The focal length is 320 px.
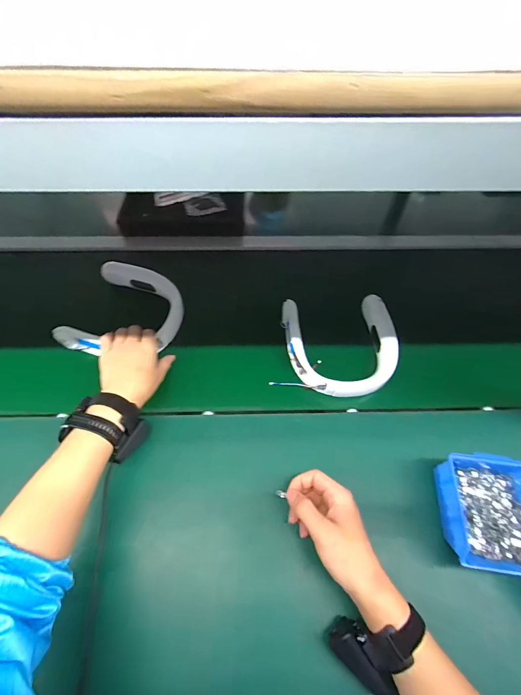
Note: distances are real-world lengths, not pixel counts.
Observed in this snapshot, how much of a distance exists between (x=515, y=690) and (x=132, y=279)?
856mm

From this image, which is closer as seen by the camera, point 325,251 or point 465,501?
point 465,501

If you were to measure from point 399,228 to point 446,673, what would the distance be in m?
1.34

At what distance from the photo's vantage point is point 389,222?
1.33 meters

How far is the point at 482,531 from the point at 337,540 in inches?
9.08

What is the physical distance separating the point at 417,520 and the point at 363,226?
1201mm

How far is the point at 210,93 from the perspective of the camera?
0.511ft

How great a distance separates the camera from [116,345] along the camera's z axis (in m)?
0.53

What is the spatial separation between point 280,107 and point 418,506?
66.6cm

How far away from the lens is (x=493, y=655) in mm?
411

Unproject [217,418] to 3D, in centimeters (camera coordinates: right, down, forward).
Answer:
(-12.0, 19.6, 87.9)

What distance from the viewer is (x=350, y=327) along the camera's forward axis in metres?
0.80

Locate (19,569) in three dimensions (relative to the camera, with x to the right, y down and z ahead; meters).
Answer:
(-0.223, 0.206, 0.294)

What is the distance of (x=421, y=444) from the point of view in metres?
0.62

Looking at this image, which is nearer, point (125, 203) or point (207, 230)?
point (125, 203)

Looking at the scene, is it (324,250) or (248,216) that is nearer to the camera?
(324,250)

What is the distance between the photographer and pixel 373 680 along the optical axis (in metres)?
0.35

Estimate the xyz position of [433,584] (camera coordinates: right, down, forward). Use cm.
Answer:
(25.4, 34.8, 46.7)

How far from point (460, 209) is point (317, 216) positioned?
1.998 feet

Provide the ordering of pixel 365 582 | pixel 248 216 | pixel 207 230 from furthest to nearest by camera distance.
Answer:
pixel 248 216 > pixel 207 230 > pixel 365 582

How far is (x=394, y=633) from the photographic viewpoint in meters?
0.33

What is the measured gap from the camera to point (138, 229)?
0.84 metres

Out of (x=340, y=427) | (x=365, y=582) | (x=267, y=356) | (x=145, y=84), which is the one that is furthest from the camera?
(x=340, y=427)
